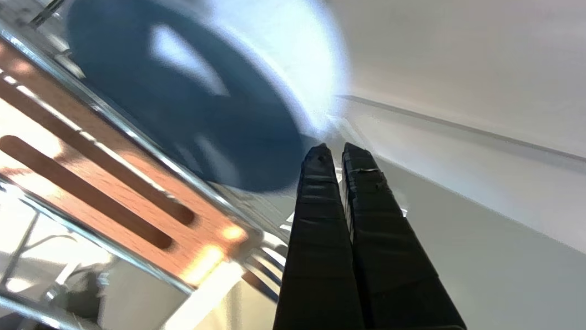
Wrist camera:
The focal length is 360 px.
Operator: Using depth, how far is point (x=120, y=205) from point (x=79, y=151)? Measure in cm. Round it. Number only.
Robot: 3
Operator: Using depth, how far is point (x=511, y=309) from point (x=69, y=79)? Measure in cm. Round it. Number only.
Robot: 24
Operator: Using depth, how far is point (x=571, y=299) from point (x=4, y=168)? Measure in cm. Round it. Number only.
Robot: 27
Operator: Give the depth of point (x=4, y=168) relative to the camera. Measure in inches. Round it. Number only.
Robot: 6
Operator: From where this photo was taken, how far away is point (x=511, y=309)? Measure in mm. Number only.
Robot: 189
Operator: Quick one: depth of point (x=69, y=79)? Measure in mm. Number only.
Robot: 145
